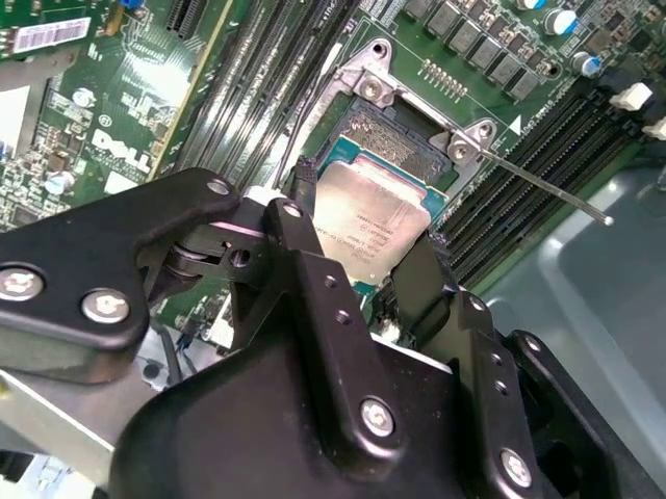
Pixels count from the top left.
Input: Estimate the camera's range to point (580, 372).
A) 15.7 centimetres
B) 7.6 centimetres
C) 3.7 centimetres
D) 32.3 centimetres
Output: A) 15.7 centimetres
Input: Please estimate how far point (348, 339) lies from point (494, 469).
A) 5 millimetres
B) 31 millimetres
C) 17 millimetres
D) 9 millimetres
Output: B) 31 millimetres
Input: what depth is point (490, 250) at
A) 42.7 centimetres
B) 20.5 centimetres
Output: B) 20.5 centimetres
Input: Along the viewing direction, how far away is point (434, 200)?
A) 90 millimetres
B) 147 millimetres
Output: B) 147 millimetres
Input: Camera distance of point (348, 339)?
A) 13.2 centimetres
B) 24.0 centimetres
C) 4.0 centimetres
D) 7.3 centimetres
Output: D) 7.3 centimetres
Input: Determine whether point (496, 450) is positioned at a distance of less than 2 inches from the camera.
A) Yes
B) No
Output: B) No
